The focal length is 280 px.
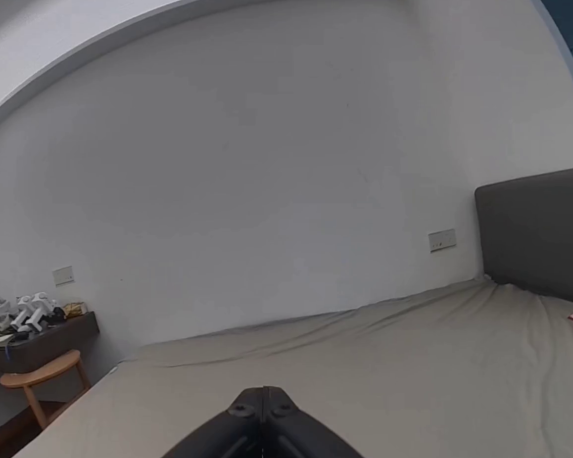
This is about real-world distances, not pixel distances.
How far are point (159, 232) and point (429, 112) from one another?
1.616m

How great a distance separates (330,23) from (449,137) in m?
0.946

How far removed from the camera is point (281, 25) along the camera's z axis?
1396mm

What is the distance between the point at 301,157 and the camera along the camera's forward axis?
4.545 feet

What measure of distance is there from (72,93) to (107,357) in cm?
172.9

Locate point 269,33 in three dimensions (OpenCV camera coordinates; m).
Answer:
(-0.070, -1.141, 1.393)

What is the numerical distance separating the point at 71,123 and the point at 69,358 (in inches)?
54.98

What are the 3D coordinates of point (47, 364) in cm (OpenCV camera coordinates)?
(-109.5, 58.7, 86.4)

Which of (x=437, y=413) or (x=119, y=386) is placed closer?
(x=437, y=413)

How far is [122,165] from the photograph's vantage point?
4.462 ft

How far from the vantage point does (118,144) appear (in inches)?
53.58

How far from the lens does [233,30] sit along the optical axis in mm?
1389

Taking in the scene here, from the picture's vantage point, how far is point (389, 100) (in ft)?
4.596

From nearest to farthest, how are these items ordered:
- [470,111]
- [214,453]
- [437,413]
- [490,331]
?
[214,453] → [437,413] → [490,331] → [470,111]

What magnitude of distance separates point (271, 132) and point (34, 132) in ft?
5.362

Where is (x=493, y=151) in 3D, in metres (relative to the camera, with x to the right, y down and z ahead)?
(1.098, -0.446, 1.223)

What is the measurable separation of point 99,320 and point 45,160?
43.85 inches

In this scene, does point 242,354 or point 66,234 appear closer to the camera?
point 242,354

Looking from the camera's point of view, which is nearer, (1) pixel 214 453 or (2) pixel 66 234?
(1) pixel 214 453

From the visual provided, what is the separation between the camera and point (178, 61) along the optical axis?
4.520 feet

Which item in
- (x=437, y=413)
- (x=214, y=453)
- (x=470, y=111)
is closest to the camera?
(x=214, y=453)

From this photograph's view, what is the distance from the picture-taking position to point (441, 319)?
99.6 cm

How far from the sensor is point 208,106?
1.378m
